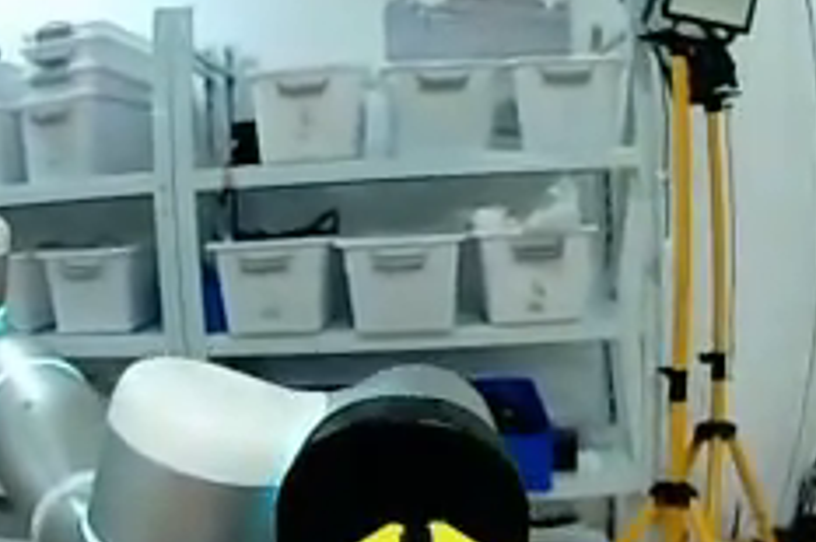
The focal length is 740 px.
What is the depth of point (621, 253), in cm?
214.9
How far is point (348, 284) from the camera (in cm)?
187.1
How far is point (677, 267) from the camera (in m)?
1.64
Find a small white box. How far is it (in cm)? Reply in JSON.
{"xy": [400, 277], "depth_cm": 170.2}
